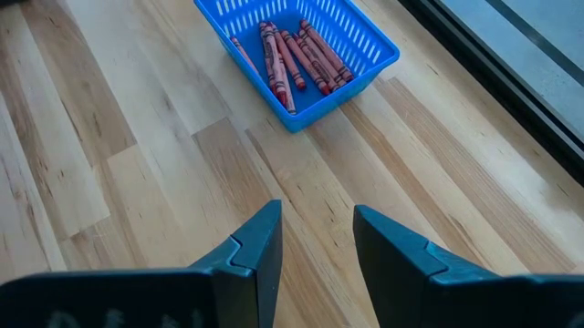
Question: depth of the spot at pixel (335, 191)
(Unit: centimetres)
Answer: 25.9 cm

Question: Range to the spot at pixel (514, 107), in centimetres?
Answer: 28.9 cm

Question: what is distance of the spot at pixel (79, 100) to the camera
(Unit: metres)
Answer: 0.281 m

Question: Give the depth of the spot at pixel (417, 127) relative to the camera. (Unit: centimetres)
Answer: 28.5 cm

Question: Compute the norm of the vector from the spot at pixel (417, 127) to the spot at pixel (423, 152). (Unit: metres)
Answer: 0.027 m

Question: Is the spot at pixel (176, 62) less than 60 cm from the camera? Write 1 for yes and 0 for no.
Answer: 1

